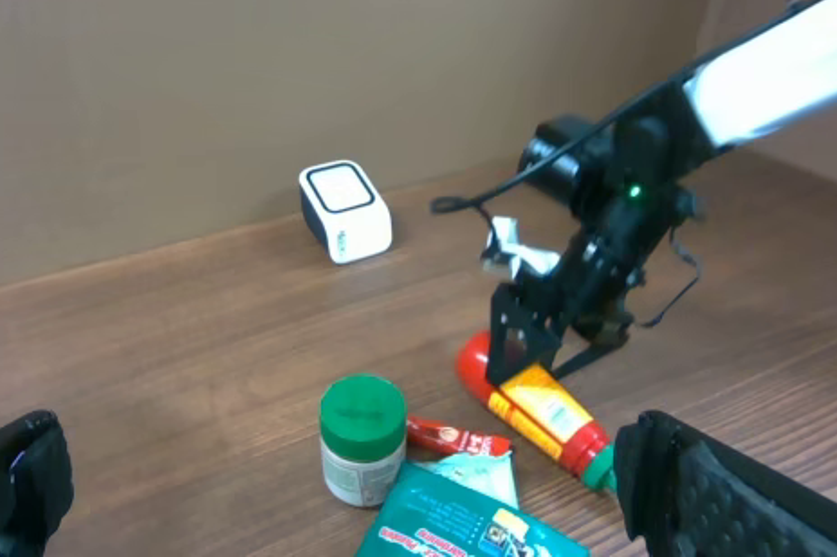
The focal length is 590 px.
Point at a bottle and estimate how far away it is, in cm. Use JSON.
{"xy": [533, 402], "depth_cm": 47.5}
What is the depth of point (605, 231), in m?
0.440
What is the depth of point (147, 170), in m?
0.734
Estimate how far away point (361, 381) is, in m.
0.456
